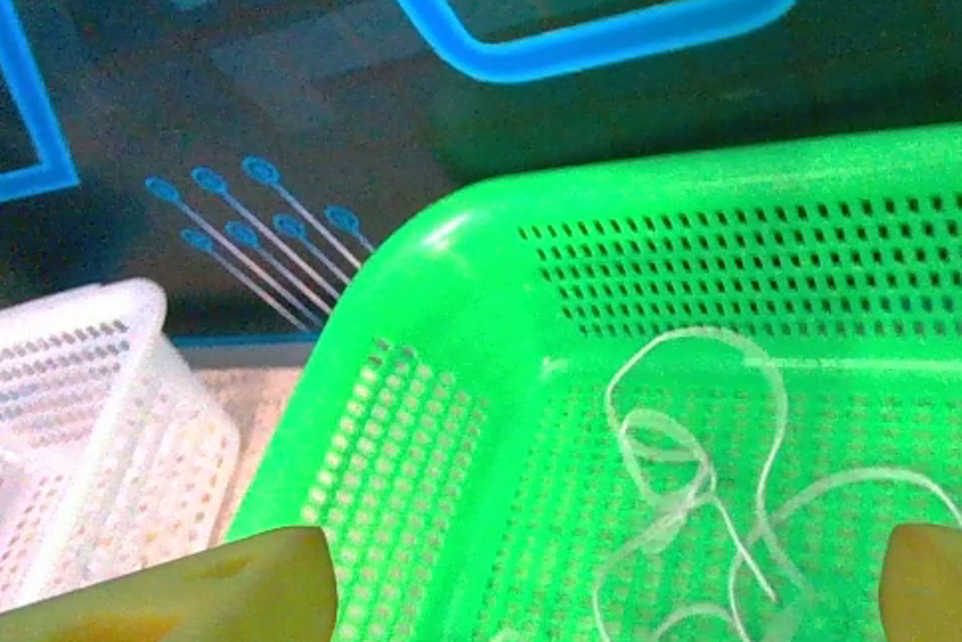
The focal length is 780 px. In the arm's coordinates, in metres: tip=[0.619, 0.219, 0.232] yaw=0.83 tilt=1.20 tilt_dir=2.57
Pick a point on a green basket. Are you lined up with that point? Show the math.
Green basket: pixel (433, 449)
Where the gripper would land, going straight down: below the image
Error right in the image ≈ -0.152 m
Error up in the image ≈ 0.129 m
Image right, in the arm's axes = (cos(yaw), sin(yaw)) = (cos(0.83), sin(0.83)) = (0.675, 0.738)
Image up, in the arm's axes = (-sin(yaw), cos(yaw)) = (-0.738, 0.675)
Move = error right × image right + error up × image up = -0.152 × (0.675, 0.738) + 0.129 × (-0.738, 0.675) = (-0.198, -0.025) m
Goal = tip + move = (0.619, 0.219) + (-0.198, -0.025) = (0.421, 0.194) m
Length of the move = √((-0.198)² + (-0.025)²) = 0.200 m
Lined up (within 0.02 m)? 0.200 ≥ 0.02, so no
